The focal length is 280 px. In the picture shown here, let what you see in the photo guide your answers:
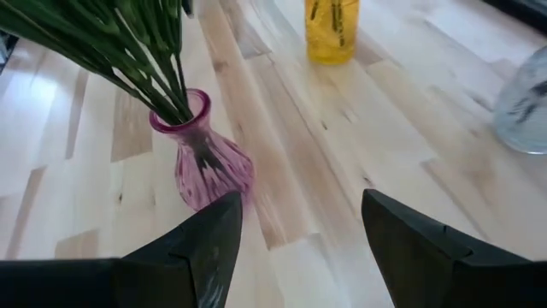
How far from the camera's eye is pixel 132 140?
317 millimetres

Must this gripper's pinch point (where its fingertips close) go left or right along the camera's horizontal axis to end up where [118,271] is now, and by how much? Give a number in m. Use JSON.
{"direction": "left", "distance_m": 0.031}

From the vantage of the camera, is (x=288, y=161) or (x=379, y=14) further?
(x=379, y=14)

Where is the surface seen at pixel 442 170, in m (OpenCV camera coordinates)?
(0.151, 0.014, 0.250)

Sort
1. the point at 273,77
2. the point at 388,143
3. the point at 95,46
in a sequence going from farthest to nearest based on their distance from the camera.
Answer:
the point at 273,77, the point at 388,143, the point at 95,46

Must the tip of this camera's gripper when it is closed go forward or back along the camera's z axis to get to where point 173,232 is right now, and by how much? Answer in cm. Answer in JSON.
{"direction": "back", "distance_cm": 3.9}

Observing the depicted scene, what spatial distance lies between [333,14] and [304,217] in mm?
233

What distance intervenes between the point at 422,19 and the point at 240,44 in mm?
268

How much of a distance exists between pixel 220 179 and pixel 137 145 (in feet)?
0.530

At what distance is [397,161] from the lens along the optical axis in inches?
10.29

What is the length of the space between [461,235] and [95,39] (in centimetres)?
14.8

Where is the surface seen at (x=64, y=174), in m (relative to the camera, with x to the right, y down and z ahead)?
(-0.232, 0.021, 0.298)

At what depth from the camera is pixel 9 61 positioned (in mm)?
466

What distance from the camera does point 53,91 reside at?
0.396 meters

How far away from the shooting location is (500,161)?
0.249 m

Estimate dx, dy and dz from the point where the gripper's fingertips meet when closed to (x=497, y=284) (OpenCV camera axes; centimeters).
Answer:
(2.8, 0.4, -6.1)

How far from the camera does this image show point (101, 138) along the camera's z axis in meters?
0.325

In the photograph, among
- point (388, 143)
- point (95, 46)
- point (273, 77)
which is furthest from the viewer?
point (273, 77)

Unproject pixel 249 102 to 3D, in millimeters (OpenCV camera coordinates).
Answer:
(-32, -64, 333)

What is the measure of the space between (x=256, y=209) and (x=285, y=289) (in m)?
0.072

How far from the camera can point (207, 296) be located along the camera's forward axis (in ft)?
0.222

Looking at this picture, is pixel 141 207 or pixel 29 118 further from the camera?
pixel 29 118

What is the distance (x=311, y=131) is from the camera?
0.967ft

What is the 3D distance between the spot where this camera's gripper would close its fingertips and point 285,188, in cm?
14.9

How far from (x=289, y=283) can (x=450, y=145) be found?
7.83 inches

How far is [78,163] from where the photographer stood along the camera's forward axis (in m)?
0.305
